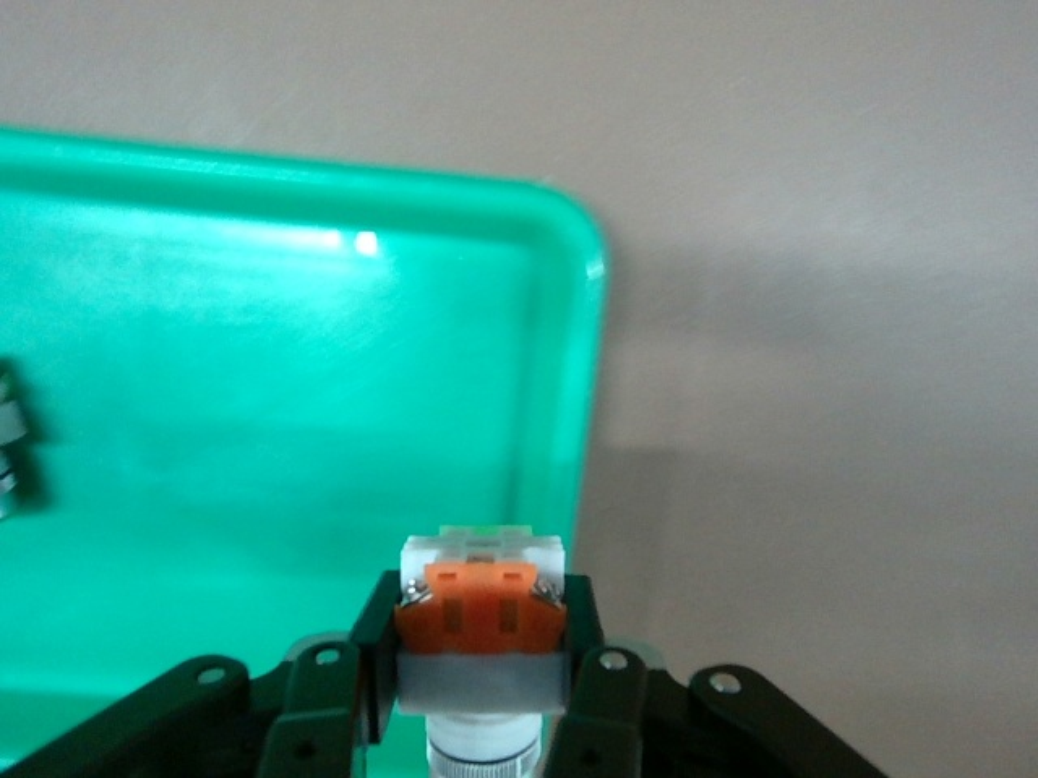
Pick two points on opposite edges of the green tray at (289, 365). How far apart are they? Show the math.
Real size ≈ 21.9 cm
Edge pixels: (28, 448), (583, 448)
Apparent size = 583 − 28 = 555 px
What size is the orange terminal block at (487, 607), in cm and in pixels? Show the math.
Real size ≈ 3.5 cm
Edge pixels: (398, 607), (563, 607)
Apparent size = 563 − 398 = 165 px
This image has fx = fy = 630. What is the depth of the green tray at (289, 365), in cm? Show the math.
Depth = focal length × real size ÷ apparent size = 630 × 21.9 ÷ 555 = 24.9 cm
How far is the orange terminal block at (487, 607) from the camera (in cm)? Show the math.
Depth = focal length × real size ÷ apparent size = 630 × 3.5 ÷ 165 = 13.4 cm
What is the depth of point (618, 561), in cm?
27.4
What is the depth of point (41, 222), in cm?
22.7
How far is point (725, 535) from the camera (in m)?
0.27
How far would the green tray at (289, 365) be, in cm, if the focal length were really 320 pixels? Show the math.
Depth = focal length × real size ÷ apparent size = 320 × 21.9 ÷ 555 = 12.6 cm
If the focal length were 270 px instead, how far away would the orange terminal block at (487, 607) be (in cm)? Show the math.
Depth = focal length × real size ÷ apparent size = 270 × 3.5 ÷ 165 = 5.7 cm
